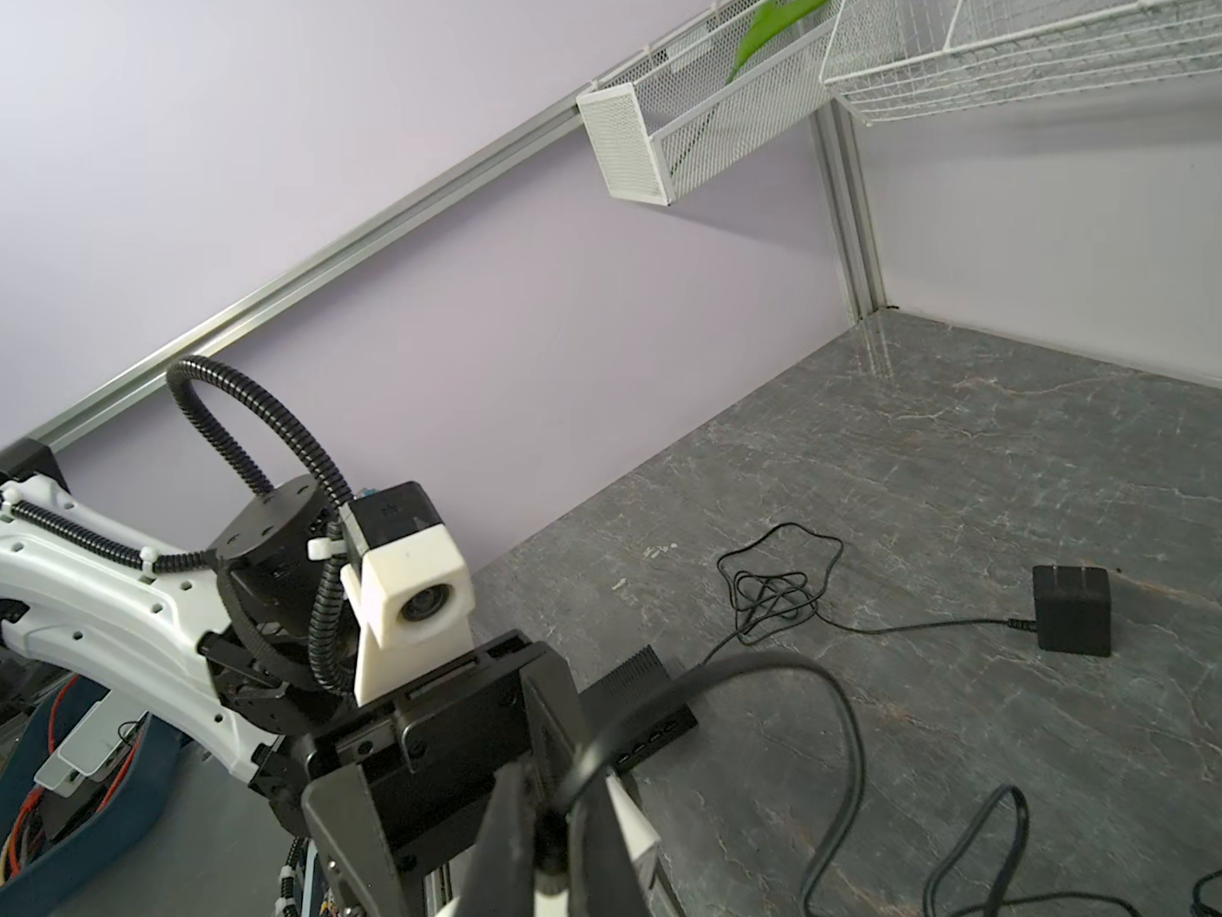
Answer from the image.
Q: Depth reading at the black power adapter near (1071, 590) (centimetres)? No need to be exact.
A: 35
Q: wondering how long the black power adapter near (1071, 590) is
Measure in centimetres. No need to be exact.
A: 5
